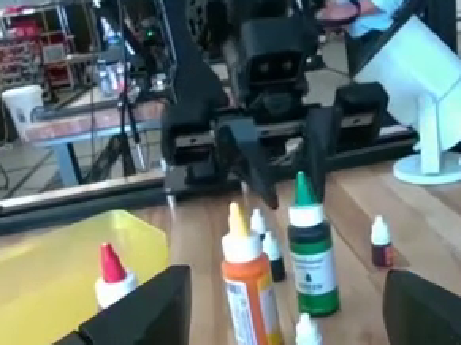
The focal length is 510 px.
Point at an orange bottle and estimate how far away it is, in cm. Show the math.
Location: (244, 261)
Opposite edges: (226, 284), (271, 277)
Size in pixels = √((271 - 226)² + (284 - 277)²) = 46 px
True size ≈ 3.3 cm
Distance from the camera = focal length × true size / size in pixels = 510 × 3.3 / 46 = 36.6 cm
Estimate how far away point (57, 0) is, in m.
4.19
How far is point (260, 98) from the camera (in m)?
0.43
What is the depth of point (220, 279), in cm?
51.8
